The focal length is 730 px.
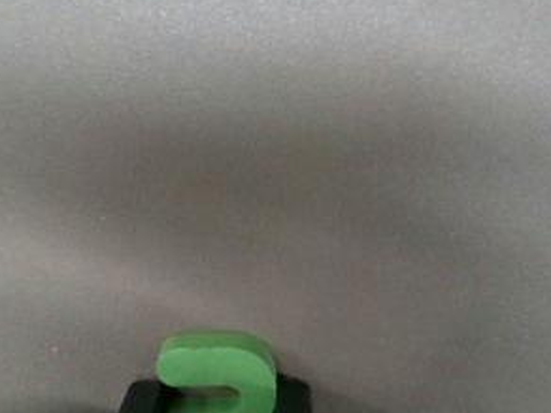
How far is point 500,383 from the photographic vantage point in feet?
0.518

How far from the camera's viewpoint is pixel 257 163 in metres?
0.144

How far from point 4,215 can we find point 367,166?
0.240 feet

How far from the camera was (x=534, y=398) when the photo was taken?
0.159 meters

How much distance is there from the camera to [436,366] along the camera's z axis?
0.514ft

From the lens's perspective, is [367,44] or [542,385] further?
[542,385]

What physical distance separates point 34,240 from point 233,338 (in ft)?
0.147

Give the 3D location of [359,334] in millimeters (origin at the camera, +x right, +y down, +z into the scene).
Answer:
(17, 26, 154)

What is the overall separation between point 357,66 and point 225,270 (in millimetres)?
49

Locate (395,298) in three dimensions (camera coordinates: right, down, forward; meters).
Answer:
(0.024, 0.019, 0.152)

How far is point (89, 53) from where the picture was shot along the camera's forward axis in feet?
0.452

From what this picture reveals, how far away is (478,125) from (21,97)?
0.292 feet

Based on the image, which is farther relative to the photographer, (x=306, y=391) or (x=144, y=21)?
(x=306, y=391)

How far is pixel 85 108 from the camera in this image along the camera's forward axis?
0.462 ft

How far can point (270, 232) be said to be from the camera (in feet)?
0.486

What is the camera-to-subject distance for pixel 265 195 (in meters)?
0.146

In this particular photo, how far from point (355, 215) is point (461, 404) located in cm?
4.8

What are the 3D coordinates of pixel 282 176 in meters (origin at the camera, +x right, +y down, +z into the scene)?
(0.001, -0.006, 0.145)

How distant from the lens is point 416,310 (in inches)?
6.02

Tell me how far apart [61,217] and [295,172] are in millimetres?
48
